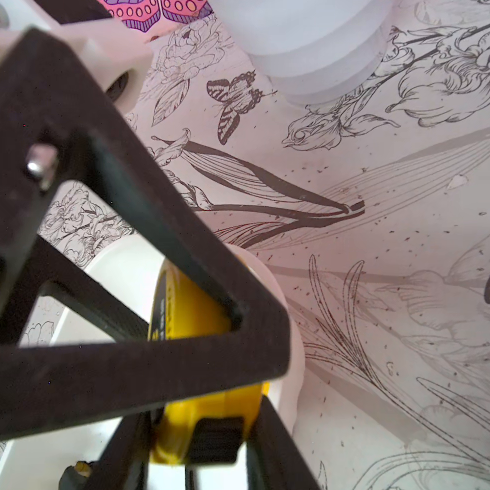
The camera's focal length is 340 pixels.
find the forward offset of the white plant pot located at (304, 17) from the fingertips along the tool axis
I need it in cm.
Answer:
The white plant pot located at (304, 17): 17.1cm.
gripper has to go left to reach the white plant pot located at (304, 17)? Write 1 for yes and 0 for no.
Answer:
0
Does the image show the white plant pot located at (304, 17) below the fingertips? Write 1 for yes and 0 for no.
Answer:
0.
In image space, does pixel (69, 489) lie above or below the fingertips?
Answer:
Pixel (69, 489) appears below the fingertips in the shot.
